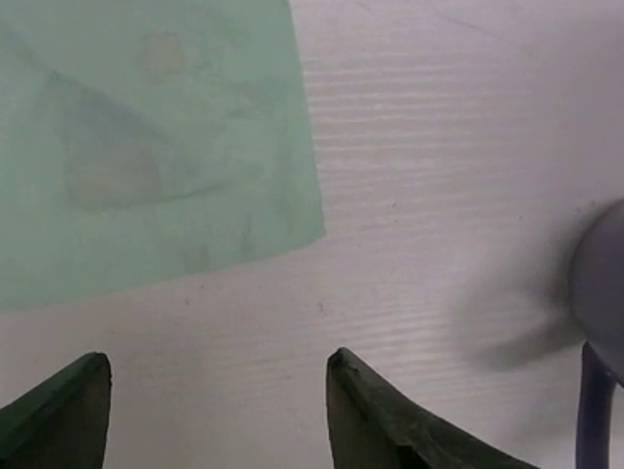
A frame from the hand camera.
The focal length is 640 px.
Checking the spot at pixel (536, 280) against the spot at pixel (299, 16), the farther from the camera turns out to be the spot at pixel (536, 280).
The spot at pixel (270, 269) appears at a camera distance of 24 centimeters.
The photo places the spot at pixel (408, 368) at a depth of 25 centimeters.
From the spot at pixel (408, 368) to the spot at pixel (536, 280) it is 6 centimeters.
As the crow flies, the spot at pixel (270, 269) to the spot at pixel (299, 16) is 9 centimeters.
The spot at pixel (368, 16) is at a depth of 22 centimeters.
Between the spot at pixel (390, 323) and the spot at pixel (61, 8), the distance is 16 centimeters.
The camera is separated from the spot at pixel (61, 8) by 21 centimeters.
